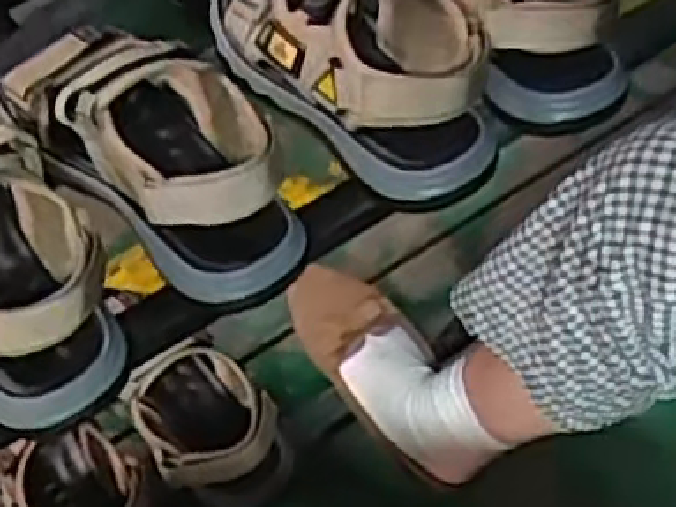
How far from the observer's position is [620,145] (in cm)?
53.2

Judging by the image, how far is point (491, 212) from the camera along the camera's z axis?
110.2cm

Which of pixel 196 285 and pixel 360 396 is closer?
pixel 196 285

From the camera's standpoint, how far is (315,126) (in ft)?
2.32

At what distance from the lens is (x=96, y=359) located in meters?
0.58

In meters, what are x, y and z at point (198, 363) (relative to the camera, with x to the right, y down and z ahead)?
(-0.123, 0.096, 0.896)

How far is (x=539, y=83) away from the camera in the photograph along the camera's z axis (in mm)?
695

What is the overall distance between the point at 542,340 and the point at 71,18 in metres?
0.36

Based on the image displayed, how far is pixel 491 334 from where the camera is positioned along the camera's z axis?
66.7 centimetres

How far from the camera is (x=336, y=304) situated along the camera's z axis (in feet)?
3.03

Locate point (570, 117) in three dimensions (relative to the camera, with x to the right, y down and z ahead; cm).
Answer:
(15.5, -9.1, 69.7)

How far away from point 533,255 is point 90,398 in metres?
0.27

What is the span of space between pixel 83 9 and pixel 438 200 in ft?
1.07

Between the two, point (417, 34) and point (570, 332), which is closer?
point (570, 332)

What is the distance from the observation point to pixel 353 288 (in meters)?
0.94

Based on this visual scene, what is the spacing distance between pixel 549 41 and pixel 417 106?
0.350ft

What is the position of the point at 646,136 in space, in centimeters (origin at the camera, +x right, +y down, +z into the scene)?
(15.4, -5.8, 52.3)

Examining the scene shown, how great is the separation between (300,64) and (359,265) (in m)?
0.51

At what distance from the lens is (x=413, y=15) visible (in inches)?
28.17

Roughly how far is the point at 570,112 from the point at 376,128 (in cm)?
13.6

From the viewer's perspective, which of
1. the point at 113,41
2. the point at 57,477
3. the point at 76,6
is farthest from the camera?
the point at 57,477

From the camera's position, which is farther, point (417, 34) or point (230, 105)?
point (417, 34)

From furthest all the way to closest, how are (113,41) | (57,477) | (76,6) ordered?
(57,477) > (113,41) > (76,6)
